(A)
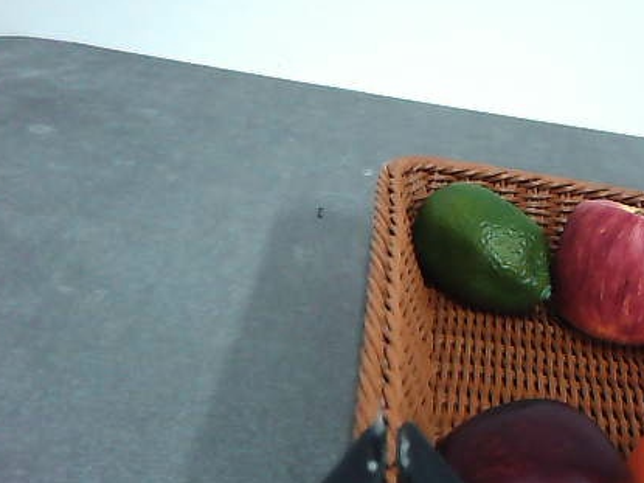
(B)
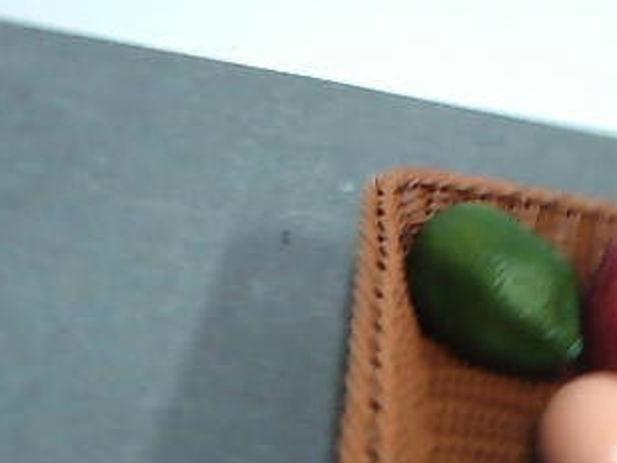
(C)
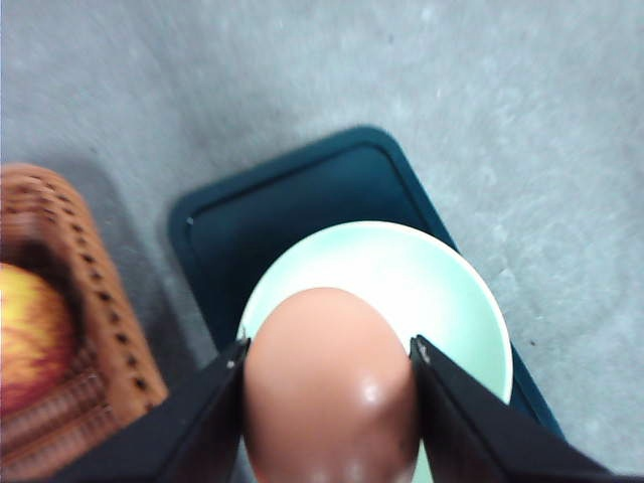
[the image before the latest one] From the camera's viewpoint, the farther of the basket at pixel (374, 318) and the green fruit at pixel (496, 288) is the green fruit.
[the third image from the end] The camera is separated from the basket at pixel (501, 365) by 13.2 inches.
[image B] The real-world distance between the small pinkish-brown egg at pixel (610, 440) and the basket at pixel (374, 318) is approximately 3.4 inches.
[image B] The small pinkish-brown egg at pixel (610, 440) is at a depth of 11.0 inches.
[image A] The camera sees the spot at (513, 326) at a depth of 14.3 inches.
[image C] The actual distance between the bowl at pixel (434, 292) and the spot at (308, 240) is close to 3.2 inches.
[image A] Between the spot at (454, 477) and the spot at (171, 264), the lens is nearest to the spot at (454, 477).
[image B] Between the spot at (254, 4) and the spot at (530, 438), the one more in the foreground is the spot at (530, 438).
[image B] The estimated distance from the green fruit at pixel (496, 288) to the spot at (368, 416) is 4.8 inches.
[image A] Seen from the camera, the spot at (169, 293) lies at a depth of 14.8 inches.
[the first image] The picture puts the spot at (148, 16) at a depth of 27.9 inches.
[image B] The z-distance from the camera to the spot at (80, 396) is 13.3 inches.
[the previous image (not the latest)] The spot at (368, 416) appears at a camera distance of 9.6 inches.
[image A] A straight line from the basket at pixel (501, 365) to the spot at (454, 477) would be 9.6 inches long.
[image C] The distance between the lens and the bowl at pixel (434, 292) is 10.4 inches.
